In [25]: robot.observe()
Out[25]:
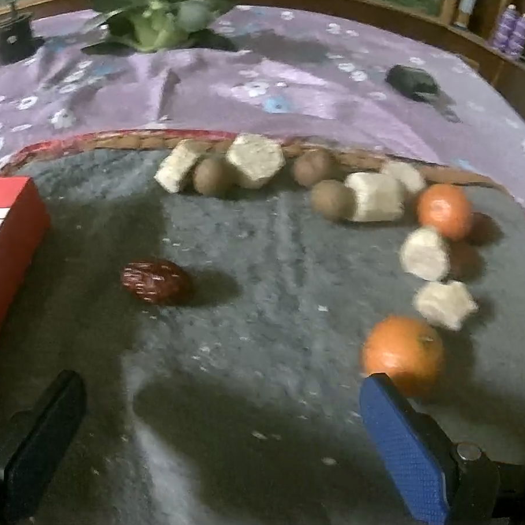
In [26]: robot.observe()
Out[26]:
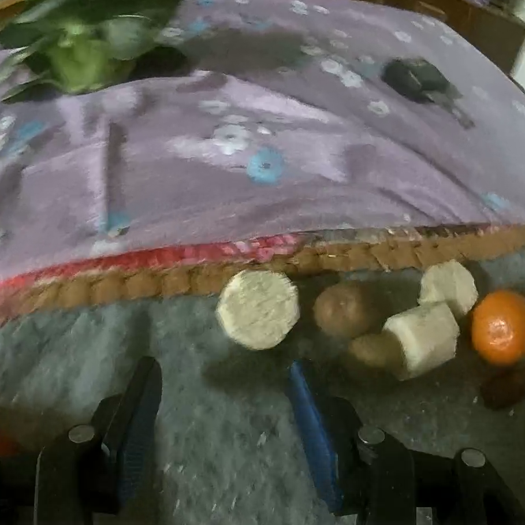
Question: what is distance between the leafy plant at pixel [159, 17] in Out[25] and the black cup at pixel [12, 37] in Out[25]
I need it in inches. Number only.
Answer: 9.0

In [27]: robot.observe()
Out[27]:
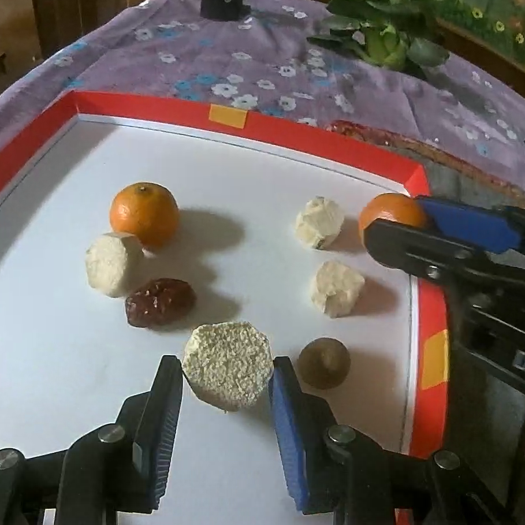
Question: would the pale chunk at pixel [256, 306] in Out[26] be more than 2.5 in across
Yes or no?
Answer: No

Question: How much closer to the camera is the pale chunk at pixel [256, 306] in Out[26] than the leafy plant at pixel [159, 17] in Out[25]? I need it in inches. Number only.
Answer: 6.0

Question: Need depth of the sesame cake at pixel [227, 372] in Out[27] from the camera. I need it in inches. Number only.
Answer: 4.4

